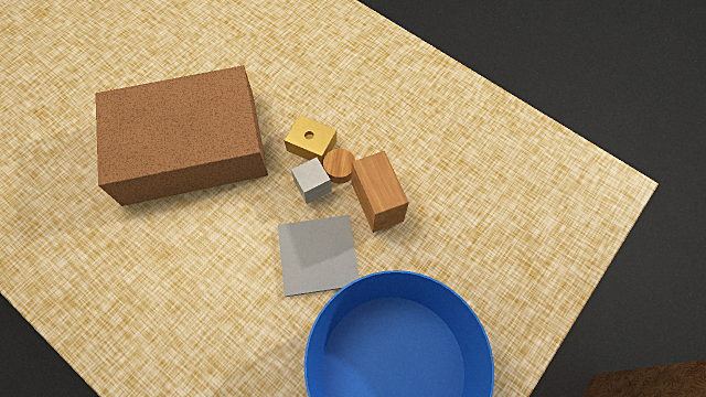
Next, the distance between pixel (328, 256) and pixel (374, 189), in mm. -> 116 millimetres.
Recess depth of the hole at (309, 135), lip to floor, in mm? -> 9 millimetres.
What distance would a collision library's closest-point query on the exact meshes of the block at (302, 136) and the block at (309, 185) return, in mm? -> 9 millimetres.
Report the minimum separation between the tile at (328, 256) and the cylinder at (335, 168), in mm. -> 53 millimetres.
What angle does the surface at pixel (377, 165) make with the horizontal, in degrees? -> 0 degrees.
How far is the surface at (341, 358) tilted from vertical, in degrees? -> 90 degrees.
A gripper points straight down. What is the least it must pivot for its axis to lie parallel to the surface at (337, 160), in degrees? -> 90 degrees.
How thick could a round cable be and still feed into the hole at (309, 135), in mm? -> 14 millimetres.
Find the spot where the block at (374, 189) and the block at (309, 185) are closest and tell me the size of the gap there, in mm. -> 32 millimetres.
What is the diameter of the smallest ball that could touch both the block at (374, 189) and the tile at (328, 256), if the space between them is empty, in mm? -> 22 millimetres.
